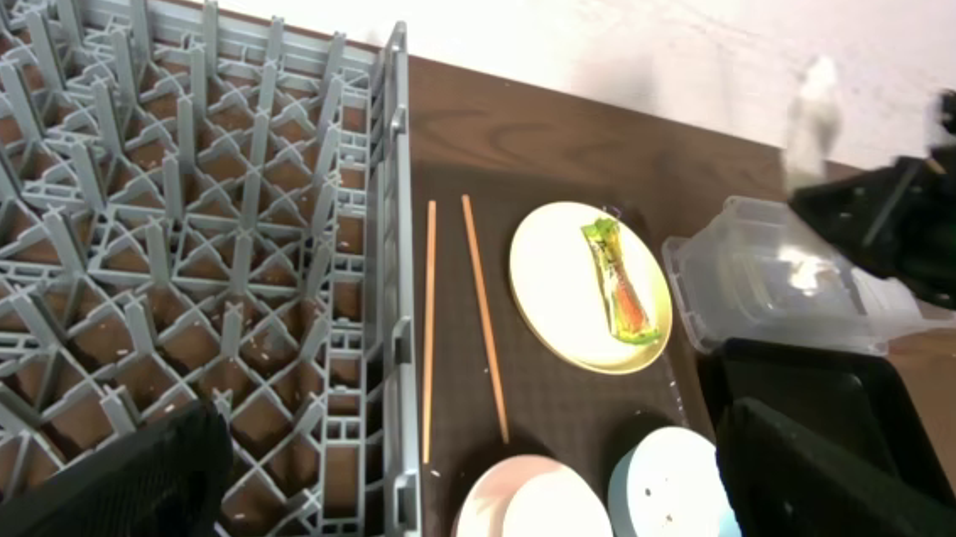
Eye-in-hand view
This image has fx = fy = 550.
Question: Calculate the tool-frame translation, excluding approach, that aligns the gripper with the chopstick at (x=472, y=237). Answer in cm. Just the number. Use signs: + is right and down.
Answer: 0.5, 16.4

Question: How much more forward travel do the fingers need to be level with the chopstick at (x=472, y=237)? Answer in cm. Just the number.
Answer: 40.8

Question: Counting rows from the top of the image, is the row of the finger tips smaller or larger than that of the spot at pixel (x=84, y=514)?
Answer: smaller

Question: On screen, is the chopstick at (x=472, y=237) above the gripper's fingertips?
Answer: yes

